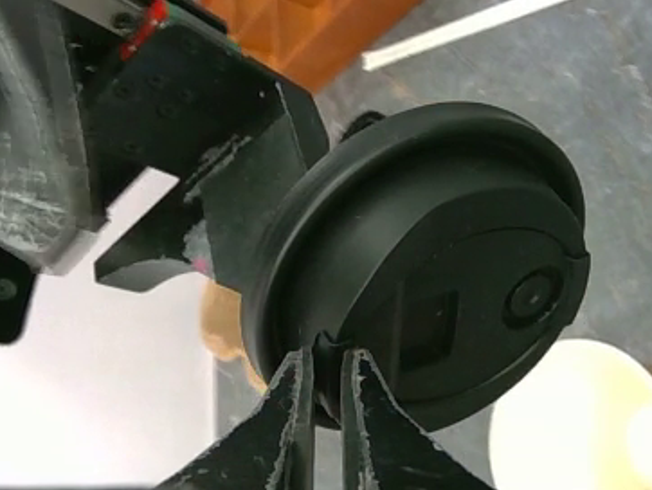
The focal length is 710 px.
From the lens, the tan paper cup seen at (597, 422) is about 13.1 inches away.
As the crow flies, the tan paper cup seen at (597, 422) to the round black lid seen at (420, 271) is 9.1 inches.
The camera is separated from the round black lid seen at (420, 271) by 5.7 inches.
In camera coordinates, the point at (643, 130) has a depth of 14.9 inches.
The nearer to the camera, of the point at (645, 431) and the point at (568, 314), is the point at (568, 314).
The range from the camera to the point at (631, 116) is 15.3 inches.
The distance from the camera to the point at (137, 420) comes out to 28.1 inches.
